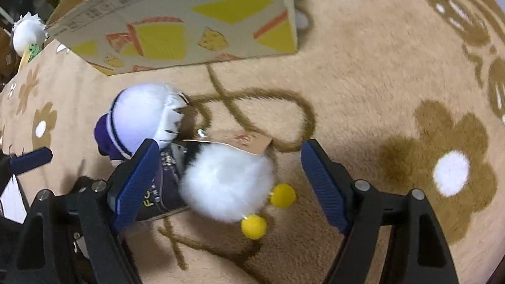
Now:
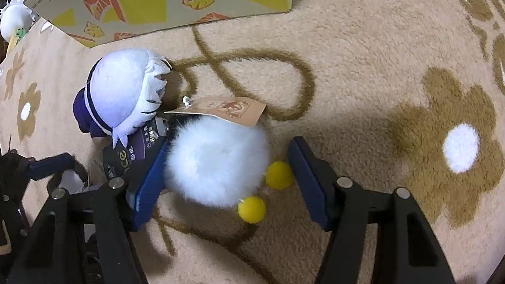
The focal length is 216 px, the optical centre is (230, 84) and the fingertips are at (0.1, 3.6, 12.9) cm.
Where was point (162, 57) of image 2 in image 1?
[179, 92]
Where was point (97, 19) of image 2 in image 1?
[117, 52]
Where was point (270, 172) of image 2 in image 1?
[275, 192]
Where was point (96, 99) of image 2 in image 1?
[119, 126]
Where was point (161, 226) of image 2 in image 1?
[173, 243]
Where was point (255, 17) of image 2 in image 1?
[264, 58]
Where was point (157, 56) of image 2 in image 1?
[175, 91]
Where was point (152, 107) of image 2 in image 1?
[169, 137]
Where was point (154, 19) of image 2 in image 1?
[172, 56]
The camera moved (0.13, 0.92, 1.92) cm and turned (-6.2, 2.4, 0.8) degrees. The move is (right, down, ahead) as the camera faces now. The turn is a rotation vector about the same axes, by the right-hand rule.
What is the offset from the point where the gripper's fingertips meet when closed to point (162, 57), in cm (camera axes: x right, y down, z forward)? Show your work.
Match in image 1: (179, 92)
Lens distortion: too large to triangulate
Depth ≈ 15.4 cm
Right of the camera ≈ -5.1 cm
Down from the camera ≈ -2.1 cm
Offset = (right, down, depth) − fingertips = (-5.1, -2.1, 15.4) − (0.1, 3.6, 12.9) = (-5.2, -5.7, 2.5) cm
Would the fingertips close on that exact spot? no
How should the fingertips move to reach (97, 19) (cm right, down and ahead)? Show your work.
Match in image 1: (117, 52)
Lens distortion: too large to triangulate
Depth ≈ 16.6 cm
Right of the camera ≈ -12.4 cm
Down from the camera ≈ -6.1 cm
Offset = (right, down, depth) − fingertips = (-12.4, -6.1, 16.6) − (0.1, 3.6, 12.9) = (-12.5, -9.7, 3.7) cm
Would the fingertips close on that exact spot? no
